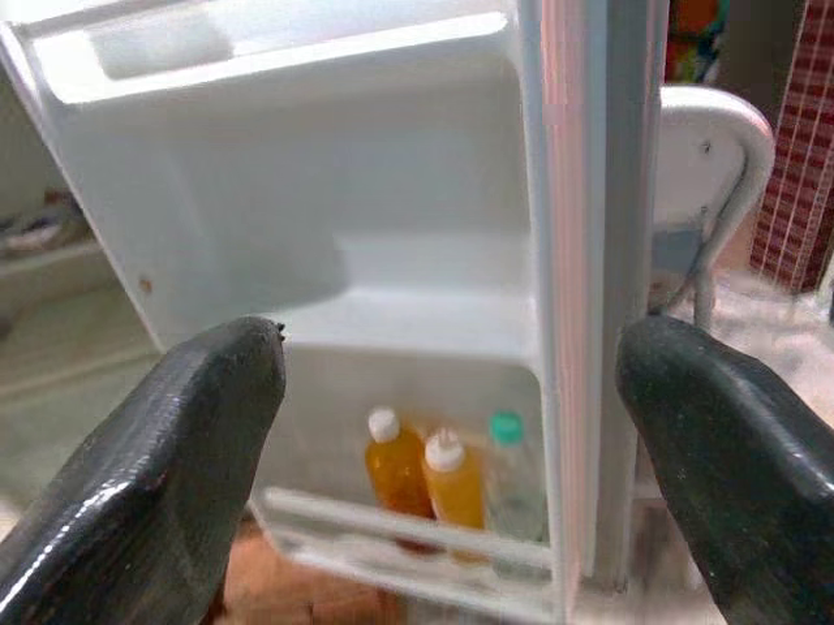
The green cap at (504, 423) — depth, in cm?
48.3 centimeters
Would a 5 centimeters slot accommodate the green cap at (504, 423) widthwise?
Yes
